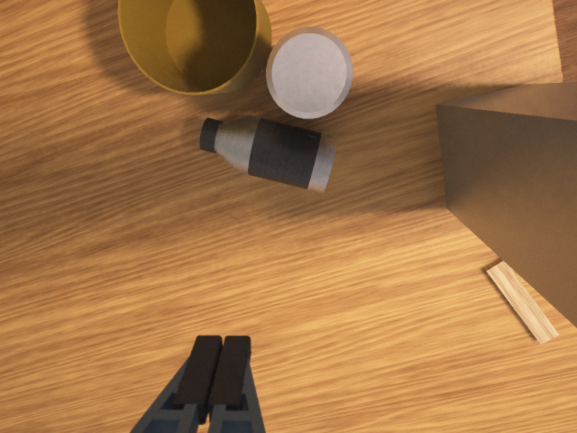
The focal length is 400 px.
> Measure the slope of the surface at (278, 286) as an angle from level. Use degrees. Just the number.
0
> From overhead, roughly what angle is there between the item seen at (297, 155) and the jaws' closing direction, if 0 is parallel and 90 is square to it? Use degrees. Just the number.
13
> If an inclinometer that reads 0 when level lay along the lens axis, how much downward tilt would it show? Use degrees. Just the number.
72
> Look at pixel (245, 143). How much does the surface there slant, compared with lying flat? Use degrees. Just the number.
10
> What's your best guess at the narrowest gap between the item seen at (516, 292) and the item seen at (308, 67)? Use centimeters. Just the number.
23.0
